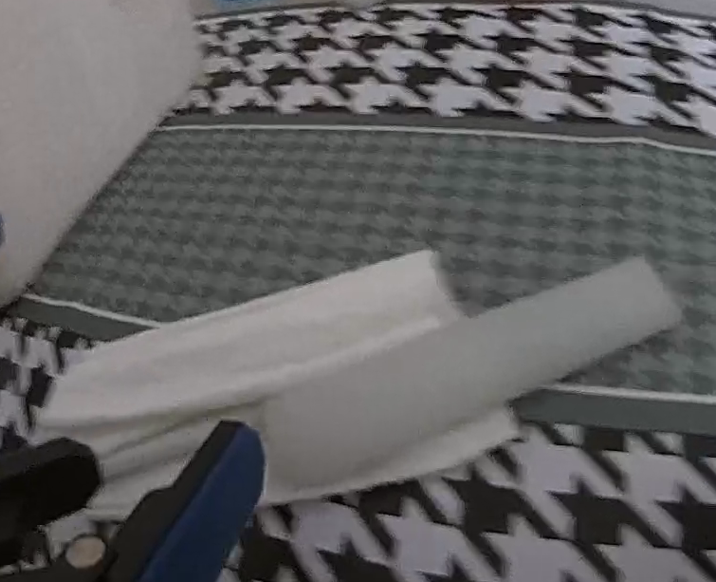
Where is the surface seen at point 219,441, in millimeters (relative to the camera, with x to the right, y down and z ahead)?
(-28, 28, 108)

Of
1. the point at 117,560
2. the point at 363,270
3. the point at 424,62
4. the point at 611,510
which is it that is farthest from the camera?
the point at 424,62

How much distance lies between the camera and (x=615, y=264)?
144mm

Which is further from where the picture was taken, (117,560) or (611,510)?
(611,510)

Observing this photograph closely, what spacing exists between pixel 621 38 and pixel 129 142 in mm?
237

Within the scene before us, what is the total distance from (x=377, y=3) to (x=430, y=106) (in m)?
0.127

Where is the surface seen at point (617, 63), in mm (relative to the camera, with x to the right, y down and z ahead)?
(111, -102, 224)

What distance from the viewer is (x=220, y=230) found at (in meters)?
0.202

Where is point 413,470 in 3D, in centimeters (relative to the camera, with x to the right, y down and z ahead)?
(1.2, 4.1, 12.9)

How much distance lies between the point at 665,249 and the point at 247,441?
127 millimetres

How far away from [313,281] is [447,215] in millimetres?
47

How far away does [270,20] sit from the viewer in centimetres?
32.7

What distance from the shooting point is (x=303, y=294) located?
0.517 ft

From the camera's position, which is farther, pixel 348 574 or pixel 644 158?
pixel 644 158

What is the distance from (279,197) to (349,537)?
124 millimetres

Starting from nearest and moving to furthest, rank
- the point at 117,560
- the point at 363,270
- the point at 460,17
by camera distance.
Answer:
1. the point at 117,560
2. the point at 363,270
3. the point at 460,17

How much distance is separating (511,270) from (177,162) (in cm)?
15.3

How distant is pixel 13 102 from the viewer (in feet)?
0.600

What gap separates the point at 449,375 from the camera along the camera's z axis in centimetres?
13.3

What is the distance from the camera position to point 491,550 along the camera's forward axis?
4.50 inches

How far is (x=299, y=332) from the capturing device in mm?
149

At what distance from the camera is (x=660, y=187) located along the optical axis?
0.557ft

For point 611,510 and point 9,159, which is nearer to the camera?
point 611,510
